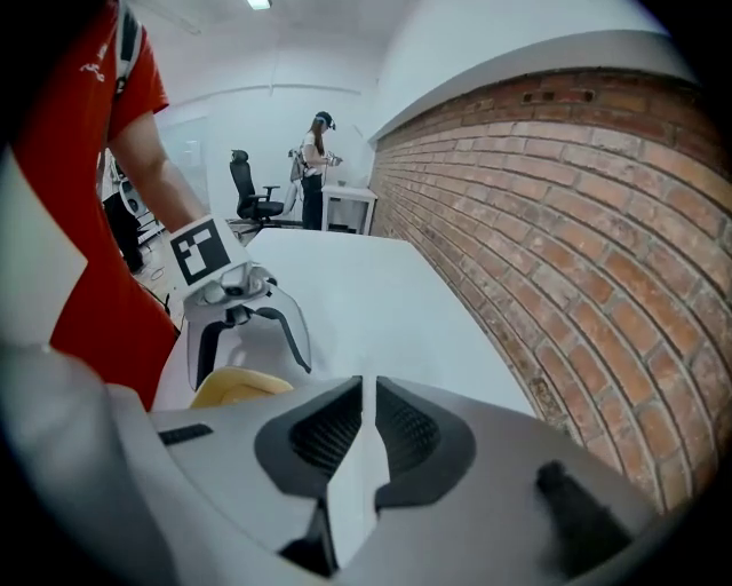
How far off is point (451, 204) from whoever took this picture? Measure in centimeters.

Depth: 67.1cm.

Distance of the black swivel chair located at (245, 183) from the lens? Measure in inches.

The depth is 68.6in.

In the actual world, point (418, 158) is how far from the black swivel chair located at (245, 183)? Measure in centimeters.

Just about 211.6cm.

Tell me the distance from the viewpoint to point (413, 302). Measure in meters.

0.410m, roughly.

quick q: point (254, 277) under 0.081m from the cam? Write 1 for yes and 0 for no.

0

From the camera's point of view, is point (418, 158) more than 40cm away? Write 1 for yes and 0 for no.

1

